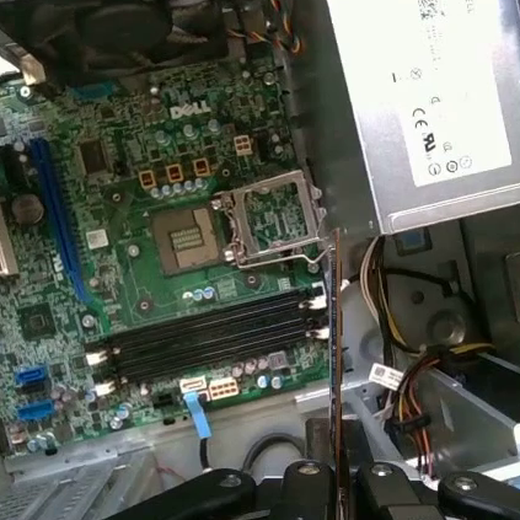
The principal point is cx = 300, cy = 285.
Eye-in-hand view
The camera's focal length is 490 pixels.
(1) Along the camera axes (x right, y down, z forward), how far is the processor chip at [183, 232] from the camera in each direction? Give signed values in m.
Solution: (-0.079, -0.035, 0.329)
